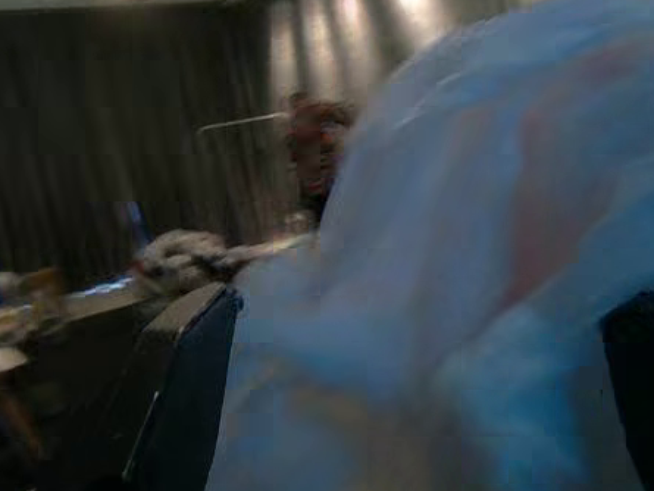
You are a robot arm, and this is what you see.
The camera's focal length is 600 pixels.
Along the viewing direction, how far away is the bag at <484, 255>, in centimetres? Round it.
roughly 11 centimetres

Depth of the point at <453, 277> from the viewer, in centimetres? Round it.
roughly 11 centimetres

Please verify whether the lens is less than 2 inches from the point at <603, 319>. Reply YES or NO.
NO

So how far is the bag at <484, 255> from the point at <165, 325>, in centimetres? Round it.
roughly 6 centimetres

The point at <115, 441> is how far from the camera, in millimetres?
roughly 70 millimetres

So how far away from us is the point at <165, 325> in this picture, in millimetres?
roughly 87 millimetres

